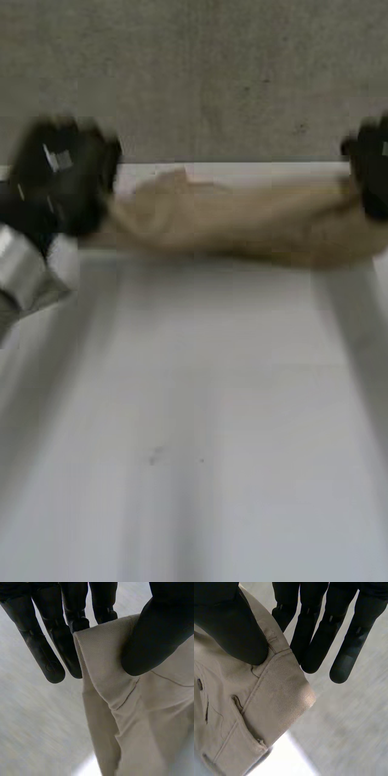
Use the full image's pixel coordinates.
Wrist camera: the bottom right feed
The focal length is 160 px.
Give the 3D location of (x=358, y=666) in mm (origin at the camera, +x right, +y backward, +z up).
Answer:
(226, -533, 41)

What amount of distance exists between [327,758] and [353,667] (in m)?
0.322

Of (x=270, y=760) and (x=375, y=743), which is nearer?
(x=270, y=760)

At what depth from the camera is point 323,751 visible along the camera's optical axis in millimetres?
544

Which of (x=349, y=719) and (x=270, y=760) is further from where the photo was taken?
(x=349, y=719)

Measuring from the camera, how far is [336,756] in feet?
1.742

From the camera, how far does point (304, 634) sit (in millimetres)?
137

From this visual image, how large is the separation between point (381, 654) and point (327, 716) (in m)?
0.270

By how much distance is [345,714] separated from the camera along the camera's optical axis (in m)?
0.532

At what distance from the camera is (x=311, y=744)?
21.89 inches

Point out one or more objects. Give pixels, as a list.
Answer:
- stitched waistband (279,691)

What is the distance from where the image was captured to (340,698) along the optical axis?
540 mm

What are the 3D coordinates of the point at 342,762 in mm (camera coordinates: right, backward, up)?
(170, -525, -274)

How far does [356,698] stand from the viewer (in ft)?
1.726

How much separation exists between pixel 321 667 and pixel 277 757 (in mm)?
323

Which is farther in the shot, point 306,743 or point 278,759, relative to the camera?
point 306,743

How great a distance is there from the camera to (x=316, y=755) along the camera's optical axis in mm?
550

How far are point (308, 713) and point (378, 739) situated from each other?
233 mm
